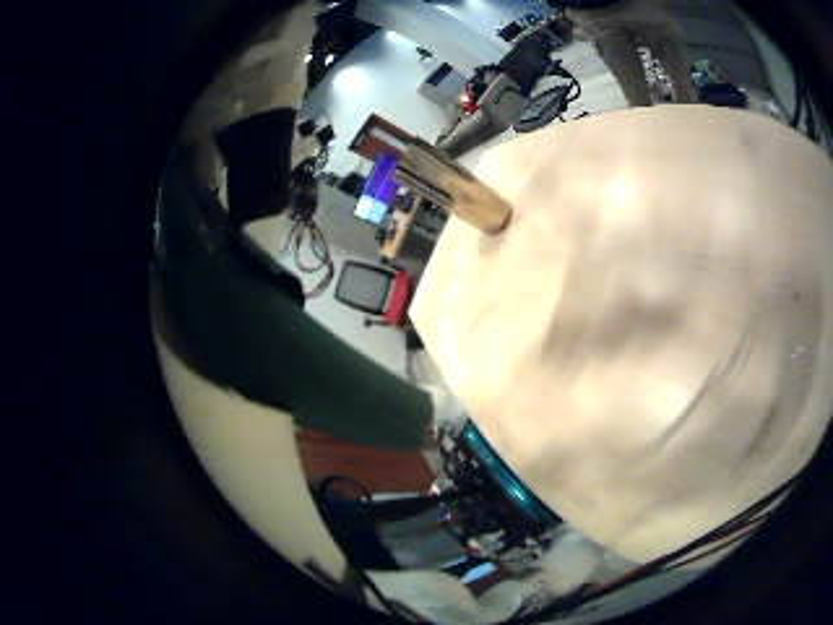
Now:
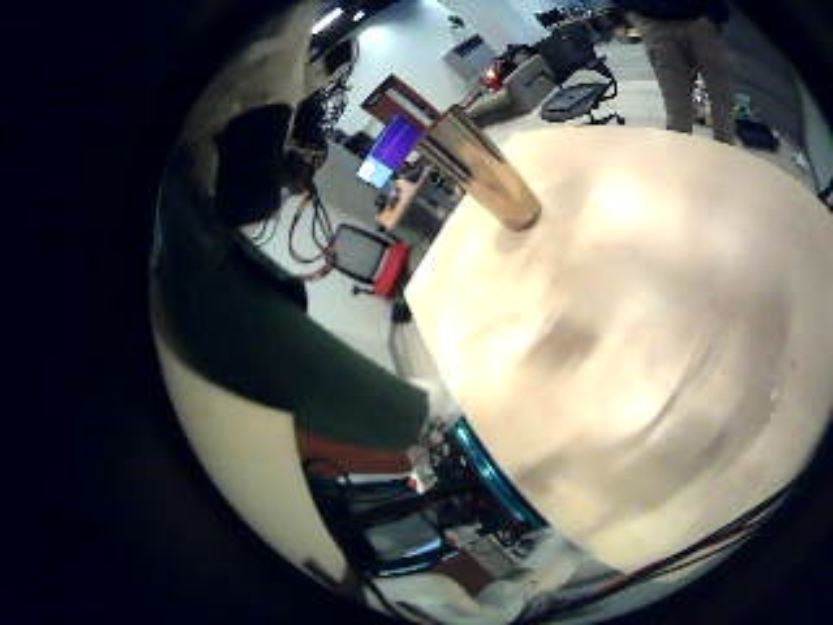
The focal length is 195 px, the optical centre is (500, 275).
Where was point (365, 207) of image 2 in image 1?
[367, 243]
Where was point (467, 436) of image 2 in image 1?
[477, 440]
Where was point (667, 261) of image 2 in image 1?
[628, 227]
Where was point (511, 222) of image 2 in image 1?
[487, 228]
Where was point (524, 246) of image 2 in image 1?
[502, 247]
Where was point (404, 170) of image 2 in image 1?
[398, 203]
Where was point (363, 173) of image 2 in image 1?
[360, 211]
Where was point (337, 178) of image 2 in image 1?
[336, 220]
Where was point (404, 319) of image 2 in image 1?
[418, 346]
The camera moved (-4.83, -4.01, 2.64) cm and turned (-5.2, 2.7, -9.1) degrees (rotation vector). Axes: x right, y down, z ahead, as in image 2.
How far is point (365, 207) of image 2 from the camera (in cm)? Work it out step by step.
Match in image 1: (367, 243)
Lens distortion: too large to triangulate
Depth ≈ 213.4 cm
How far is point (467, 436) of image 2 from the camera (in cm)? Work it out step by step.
Match in image 1: (477, 440)
Lens distortion: too large to triangulate
Depth ≈ 34.5 cm
